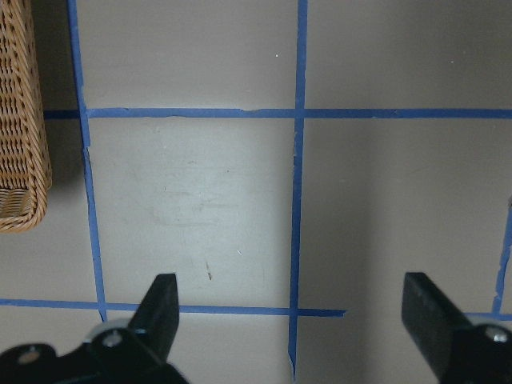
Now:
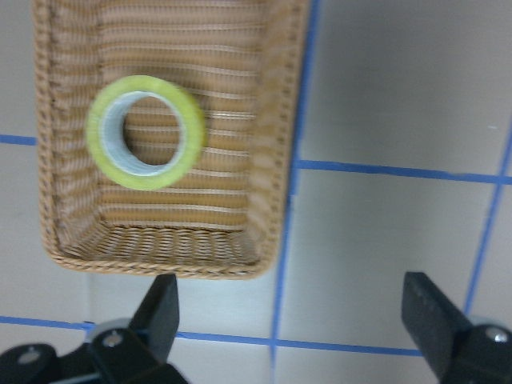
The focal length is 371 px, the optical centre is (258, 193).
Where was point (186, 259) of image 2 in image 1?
out of view
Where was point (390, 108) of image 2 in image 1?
[167, 44]
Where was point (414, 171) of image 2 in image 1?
[206, 108]
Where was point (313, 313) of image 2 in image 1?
[133, 270]
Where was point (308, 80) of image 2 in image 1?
[78, 24]
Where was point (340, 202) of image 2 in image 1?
[136, 149]
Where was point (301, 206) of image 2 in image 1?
[97, 158]
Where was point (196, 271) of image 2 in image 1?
out of view
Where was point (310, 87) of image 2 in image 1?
[81, 32]
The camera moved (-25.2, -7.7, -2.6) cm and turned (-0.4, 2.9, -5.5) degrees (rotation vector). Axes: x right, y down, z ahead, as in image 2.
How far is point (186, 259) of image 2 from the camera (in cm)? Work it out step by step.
In image 1: out of view, so can't triangulate
Depth by eye: about 39.7 cm
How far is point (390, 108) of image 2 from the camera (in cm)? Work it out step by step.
In image 1: (167, 44)
Lens distortion: small
Corrected for the turn = (167, 44) rotated by (0.4, -2.9, 5.5) degrees = (162, 30)
Parallax in x = 162 - 390 = -228 px
Pixels from centre = 162 - 258 = -96 px
Depth = (focal length * move right - pixels from centre * move ahead) / parallax = (371 * (-25.2) - (-96) * (-2.6)) / (-228) = (-9349.2 - 249.6) / (-228) = -9598.8 / (-228) = 42.1 cm
